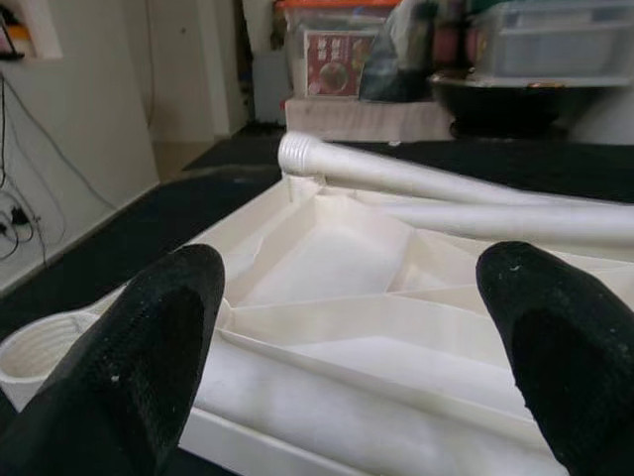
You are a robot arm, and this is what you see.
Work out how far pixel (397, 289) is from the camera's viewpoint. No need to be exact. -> It's 0.27m away.
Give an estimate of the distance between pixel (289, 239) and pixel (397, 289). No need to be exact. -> My estimate is 0.10m.
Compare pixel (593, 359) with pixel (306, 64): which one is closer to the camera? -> It's pixel (593, 359).
